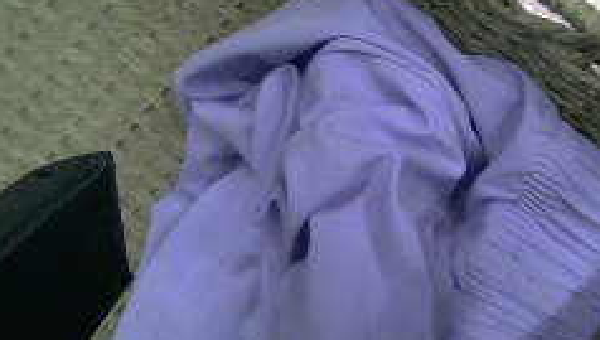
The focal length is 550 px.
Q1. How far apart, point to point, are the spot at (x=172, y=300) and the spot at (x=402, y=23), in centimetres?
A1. 11.8 centimetres

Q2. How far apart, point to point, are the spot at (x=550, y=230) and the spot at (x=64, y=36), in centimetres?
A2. 23.2 centimetres

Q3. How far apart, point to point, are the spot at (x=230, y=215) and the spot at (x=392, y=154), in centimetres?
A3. 7.6 centimetres

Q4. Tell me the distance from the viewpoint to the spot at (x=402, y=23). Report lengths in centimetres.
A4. 15.9 centimetres

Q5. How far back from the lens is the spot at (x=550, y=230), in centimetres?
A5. 14.8 centimetres

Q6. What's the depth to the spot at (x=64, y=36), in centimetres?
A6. 26.9 centimetres

